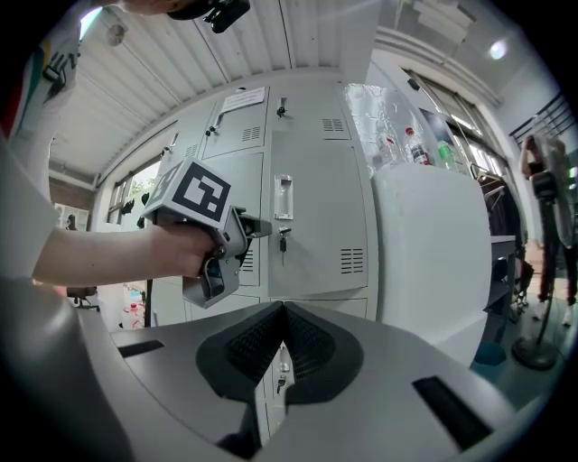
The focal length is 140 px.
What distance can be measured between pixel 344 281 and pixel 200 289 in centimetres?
31.1

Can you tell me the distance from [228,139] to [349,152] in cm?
43.6

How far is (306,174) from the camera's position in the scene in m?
0.368

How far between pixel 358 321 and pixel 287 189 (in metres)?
0.355

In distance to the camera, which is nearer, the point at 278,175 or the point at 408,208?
the point at 408,208

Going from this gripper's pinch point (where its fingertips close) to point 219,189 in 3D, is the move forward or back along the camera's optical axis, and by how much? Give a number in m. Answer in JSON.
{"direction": "forward", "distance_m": 0.032}

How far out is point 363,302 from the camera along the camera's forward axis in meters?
0.304

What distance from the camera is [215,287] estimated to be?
0.156 m

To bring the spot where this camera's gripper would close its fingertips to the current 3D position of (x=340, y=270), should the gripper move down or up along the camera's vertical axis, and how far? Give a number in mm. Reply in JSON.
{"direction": "down", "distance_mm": 34}

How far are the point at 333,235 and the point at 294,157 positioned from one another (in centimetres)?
25.9

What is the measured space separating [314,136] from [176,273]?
494 mm

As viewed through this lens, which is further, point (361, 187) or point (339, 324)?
point (361, 187)

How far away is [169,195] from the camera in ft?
0.315

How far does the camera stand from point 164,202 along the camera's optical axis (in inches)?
3.64

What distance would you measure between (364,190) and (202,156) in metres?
0.590

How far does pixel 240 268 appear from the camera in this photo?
36.6cm

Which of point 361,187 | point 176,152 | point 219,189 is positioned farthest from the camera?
point 176,152

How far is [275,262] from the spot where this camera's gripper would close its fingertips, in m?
0.248

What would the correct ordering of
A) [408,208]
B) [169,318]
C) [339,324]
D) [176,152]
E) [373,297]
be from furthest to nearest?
[176,152]
[169,318]
[373,297]
[408,208]
[339,324]

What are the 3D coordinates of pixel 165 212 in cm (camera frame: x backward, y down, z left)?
(-10.9, -2.3, 11.9)

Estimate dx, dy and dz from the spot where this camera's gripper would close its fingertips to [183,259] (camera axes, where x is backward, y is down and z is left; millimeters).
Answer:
(-19, -28, 101)

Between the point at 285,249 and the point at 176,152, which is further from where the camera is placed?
the point at 176,152

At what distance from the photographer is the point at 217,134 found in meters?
0.451

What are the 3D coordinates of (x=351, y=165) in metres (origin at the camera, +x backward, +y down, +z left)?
(-0.351, -0.207, -0.196)

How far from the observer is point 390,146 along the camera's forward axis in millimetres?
346

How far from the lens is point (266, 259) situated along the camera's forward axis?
360 mm

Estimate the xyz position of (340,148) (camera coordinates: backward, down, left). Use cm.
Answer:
(-36.2, -27.1, -17.0)
